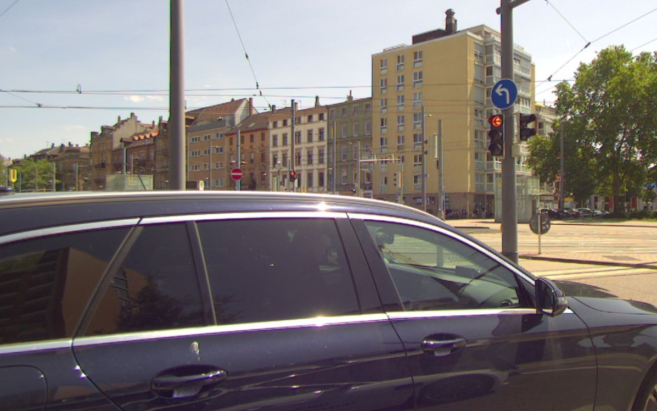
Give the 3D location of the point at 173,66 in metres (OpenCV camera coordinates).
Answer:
(-2.61, -2.25, 9.14)

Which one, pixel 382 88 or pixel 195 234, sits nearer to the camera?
pixel 195 234

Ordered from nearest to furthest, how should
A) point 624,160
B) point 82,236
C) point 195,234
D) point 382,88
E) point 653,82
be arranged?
point 82,236, point 195,234, point 653,82, point 624,160, point 382,88

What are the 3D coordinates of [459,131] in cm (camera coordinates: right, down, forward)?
(1665, -906, 6794)

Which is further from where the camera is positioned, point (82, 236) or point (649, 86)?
point (649, 86)

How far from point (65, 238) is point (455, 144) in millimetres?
69118

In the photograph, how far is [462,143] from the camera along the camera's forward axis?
67709mm

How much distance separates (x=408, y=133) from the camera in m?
73.5

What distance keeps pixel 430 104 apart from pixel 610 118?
853 inches

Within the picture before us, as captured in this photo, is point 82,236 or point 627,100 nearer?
point 82,236

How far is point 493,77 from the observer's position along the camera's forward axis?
10958mm

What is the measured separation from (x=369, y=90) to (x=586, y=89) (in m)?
29.1

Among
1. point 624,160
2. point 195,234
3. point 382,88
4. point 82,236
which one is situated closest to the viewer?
point 82,236

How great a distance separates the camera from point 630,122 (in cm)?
5964

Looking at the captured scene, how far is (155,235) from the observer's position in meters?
1.94

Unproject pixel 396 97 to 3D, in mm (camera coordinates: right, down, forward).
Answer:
(9520, -14516, 75208)

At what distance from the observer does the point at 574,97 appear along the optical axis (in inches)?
2793

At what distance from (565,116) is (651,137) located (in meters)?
10.1

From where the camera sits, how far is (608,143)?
65867 millimetres

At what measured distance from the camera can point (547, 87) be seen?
228 feet

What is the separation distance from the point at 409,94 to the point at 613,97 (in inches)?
994

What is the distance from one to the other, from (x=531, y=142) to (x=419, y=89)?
52.6ft

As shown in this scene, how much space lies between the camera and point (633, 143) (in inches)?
2706
